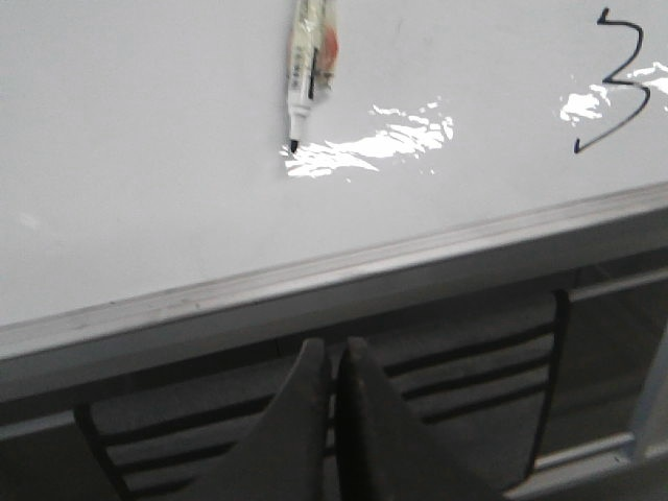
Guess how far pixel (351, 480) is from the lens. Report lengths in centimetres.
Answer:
Approximately 8.6 centimetres.
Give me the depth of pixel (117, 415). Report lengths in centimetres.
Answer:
Around 39.1 centimetres.
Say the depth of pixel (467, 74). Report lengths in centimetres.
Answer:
Roughly 32.6 centimetres.
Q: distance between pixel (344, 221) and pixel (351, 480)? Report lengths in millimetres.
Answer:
Somewhere around 240 millimetres.
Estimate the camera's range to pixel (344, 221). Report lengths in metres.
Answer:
0.321 metres or so.
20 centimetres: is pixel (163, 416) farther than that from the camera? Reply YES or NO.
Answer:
YES
